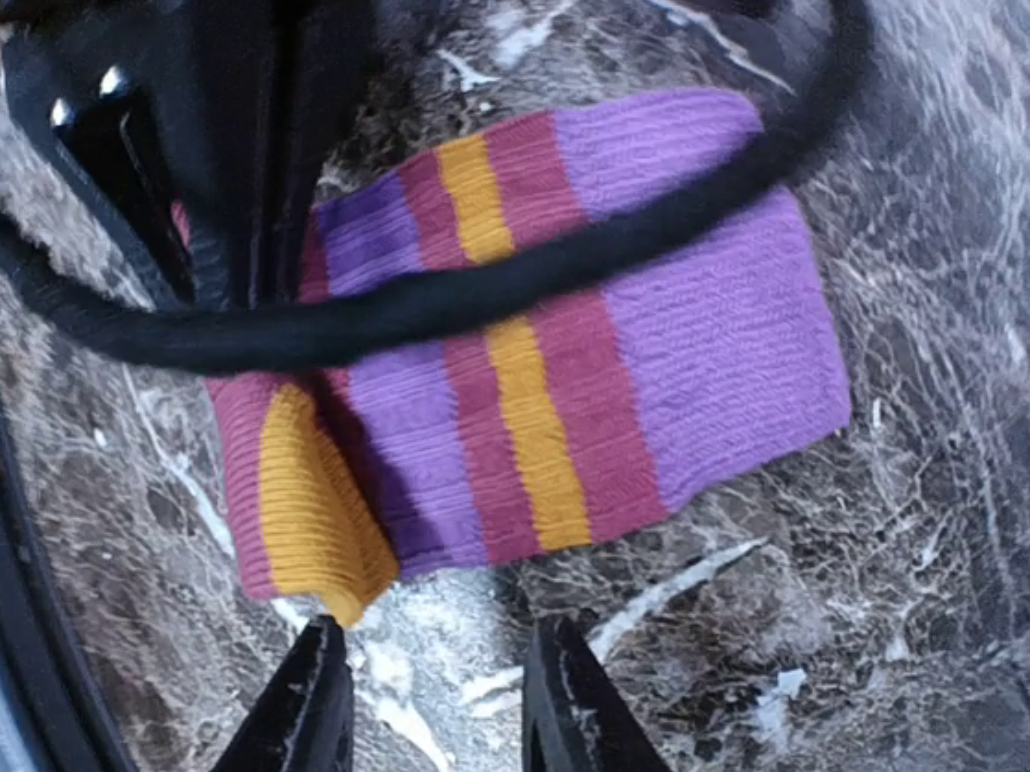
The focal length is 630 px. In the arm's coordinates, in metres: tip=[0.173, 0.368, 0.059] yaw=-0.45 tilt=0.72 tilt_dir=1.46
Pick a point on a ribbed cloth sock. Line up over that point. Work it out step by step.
Ribbed cloth sock: pixel (555, 428)
Going straight down, the gripper lands at: (509, 586)
Offset right in the image ≈ 0.011 m
Offset up in the image ≈ 0.032 m
Image right, in the arm's axes = (cos(yaw), sin(yaw)) = (cos(-0.45), sin(-0.45)) = (0.900, -0.435)
Image up, in the arm's axes = (-sin(yaw), cos(yaw)) = (0.435, 0.900)
Move = offset right × image right + offset up × image up = 0.011 × (0.900, -0.435) + 0.032 × (0.435, 0.900) = (0.024, 0.024) m
New position = tip + move = (0.173, 0.368) + (0.024, 0.024) = (0.197, 0.392) m
Distance to move = √(0.024² + 0.024²) = 0.034 m
Lined up to begin with (within 0.02 m)? 0.034 ≥ 0.02, so no
